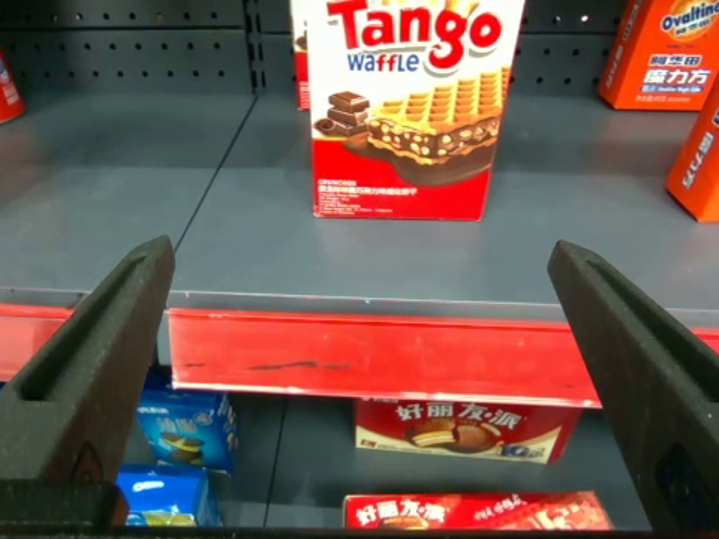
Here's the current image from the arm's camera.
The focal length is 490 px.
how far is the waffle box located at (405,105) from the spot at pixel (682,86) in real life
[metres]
0.294 metres
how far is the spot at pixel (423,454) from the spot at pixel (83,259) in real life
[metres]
0.490 metres
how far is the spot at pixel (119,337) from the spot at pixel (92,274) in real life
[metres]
0.186 metres
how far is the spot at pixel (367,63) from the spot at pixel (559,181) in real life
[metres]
0.160 metres
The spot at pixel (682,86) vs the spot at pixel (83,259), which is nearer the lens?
the spot at pixel (83,259)
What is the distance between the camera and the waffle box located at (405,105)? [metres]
0.248 metres
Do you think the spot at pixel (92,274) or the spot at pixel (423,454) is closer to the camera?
the spot at pixel (92,274)
